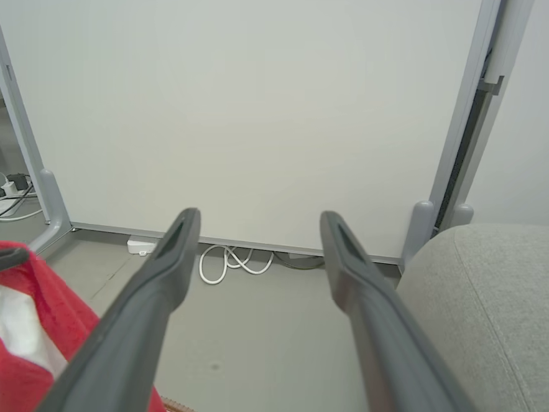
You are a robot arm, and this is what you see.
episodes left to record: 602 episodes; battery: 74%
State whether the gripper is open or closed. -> The gripper is open.
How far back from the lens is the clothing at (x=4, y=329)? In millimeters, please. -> 158
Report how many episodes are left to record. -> There are 602 episodes left to record.
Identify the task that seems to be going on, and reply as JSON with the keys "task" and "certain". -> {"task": "unclear; possibly handling the red and white fabric, but the gripper is holding nothing", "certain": false}
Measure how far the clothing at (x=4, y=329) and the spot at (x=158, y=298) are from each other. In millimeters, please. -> 155
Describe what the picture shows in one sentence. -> Two grey gripper fingers point toward a large white panel standing on a grey floor, with white cables beneath it, red and white fabric at the lower left and a grey upholstered surface at the right.
